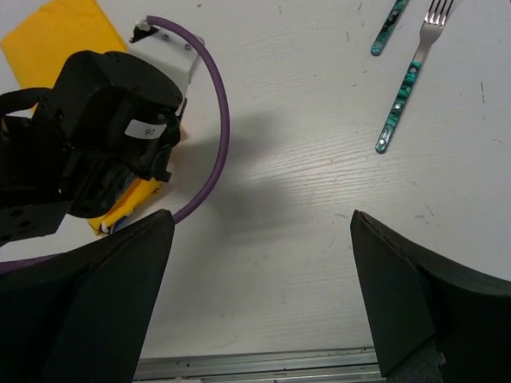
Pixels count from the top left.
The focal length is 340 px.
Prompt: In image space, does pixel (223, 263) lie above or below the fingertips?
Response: below

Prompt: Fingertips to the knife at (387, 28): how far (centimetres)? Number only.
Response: 36.3

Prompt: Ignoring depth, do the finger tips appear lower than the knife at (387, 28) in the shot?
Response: yes

